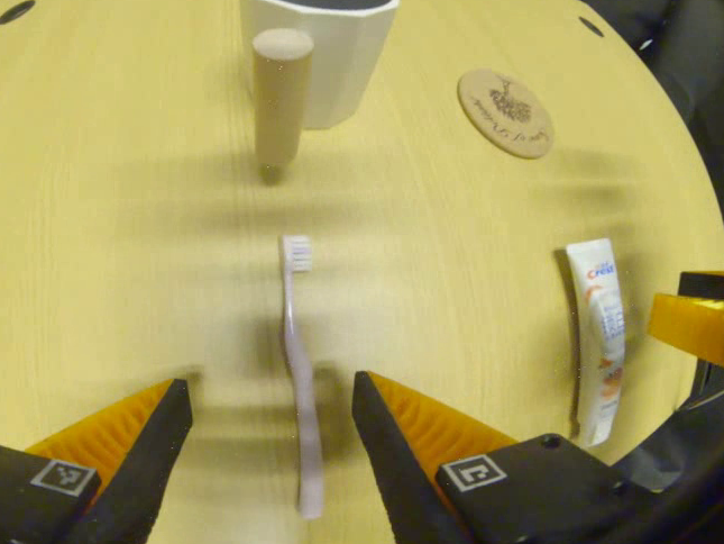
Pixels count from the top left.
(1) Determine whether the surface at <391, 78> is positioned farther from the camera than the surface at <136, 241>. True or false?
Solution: true
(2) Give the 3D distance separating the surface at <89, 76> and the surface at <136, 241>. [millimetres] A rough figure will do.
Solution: 163
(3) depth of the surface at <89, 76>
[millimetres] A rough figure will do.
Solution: 166
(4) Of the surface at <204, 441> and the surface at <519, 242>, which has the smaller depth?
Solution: surface at <204, 441>
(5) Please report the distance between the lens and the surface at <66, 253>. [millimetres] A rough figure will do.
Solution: 143
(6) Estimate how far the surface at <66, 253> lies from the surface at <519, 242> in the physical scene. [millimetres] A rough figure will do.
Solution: 263
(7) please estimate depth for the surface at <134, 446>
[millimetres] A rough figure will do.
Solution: 82
